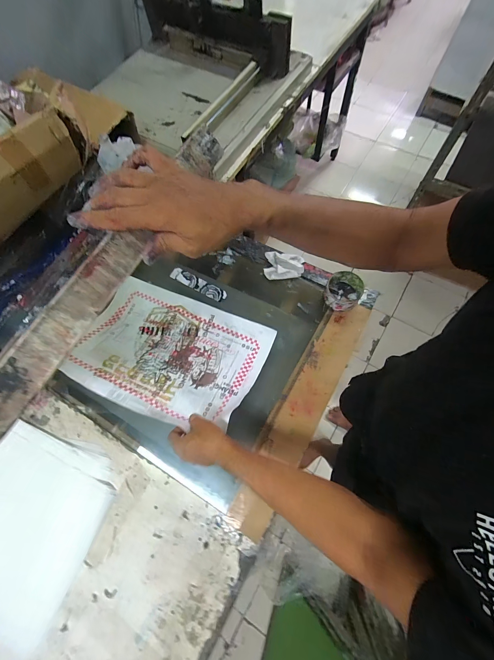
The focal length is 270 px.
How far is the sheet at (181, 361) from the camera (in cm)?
58.9
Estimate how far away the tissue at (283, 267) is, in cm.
67.4
